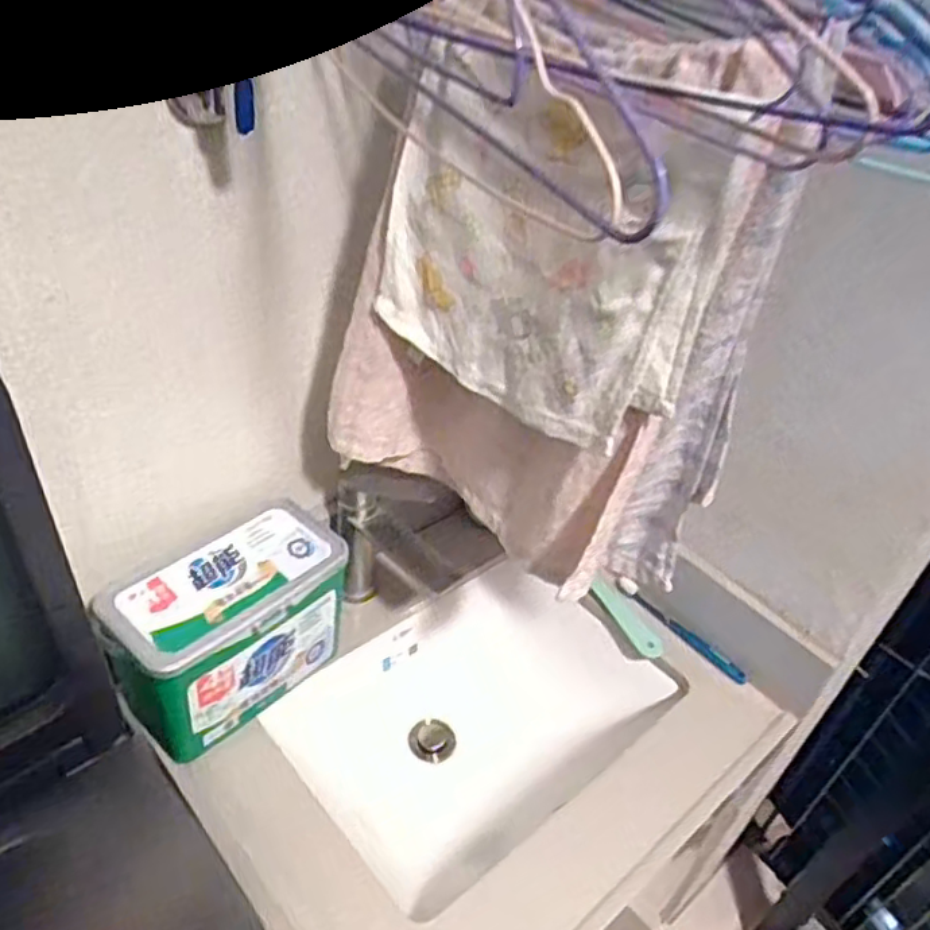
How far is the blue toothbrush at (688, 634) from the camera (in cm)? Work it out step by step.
Edges: (617, 582), (746, 682)
True size parallel to the image plane ≈ 20.2 cm
Apparent size = √((746 - 617)² + (682 - 582)²) = 163 px
Focal length ≈ 790 px
Distance = focal length × true size / apparent size = 790 × 20.2 / 163 = 97.9 cm
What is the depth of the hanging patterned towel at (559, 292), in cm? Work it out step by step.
Edges: (392, 188), (709, 305)
True size parallel to the image plane ≈ 24.4 cm
Apparent size = √((709 - 392)² + (305 - 188)²) = 338 px
Distance = focal length × true size / apparent size = 790 × 24.4 / 338 = 57.0 cm
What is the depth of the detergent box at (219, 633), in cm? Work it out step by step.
Edges: (112, 682), (347, 562)
True size parallel to the image plane ≈ 26.5 cm
Apparent size = √((347 - 112)² + (682 - 562)²) = 264 px
Distance = focal length × true size / apparent size = 790 × 26.5 / 264 = 79.3 cm
